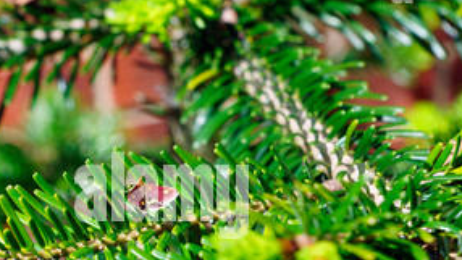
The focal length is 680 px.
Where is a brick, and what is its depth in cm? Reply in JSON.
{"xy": [138, 79], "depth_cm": 85.3}
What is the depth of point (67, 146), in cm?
65.1
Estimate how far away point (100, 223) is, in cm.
34.2
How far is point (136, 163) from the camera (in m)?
0.343
